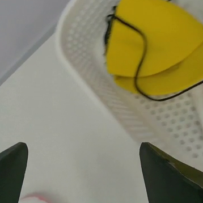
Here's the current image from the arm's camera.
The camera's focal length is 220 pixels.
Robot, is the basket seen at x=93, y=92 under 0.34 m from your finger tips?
Yes.
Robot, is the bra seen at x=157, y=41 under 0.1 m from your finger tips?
No.
